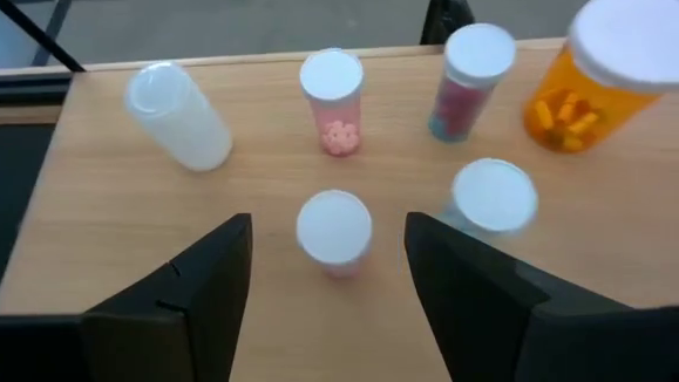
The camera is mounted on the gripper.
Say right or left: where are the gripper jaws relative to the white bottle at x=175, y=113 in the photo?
right
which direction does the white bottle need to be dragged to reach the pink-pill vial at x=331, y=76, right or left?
right
